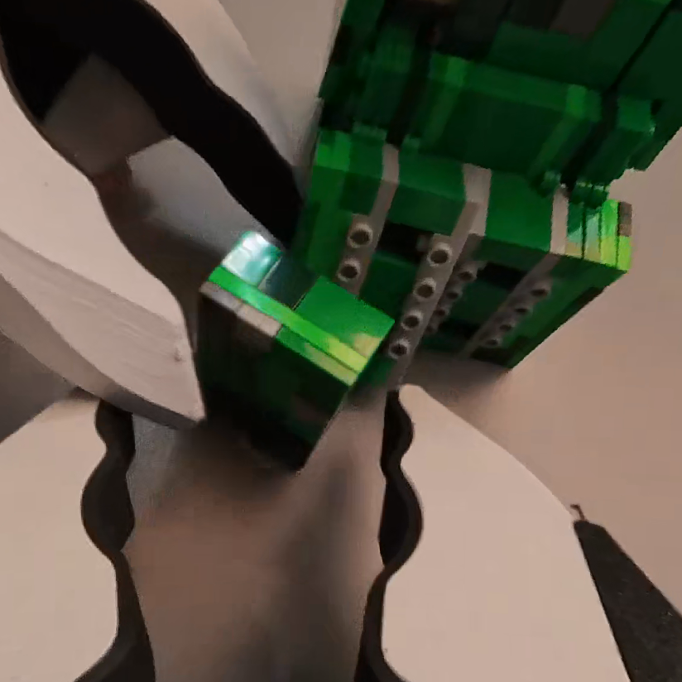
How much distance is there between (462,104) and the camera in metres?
0.135

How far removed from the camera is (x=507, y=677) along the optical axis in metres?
0.068

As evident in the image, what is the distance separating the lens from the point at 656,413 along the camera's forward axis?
7.38 inches

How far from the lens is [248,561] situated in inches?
5.63

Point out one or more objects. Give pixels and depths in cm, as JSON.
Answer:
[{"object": "small green foot block", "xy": [288, 357], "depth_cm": 12.1}]

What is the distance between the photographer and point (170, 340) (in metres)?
0.110
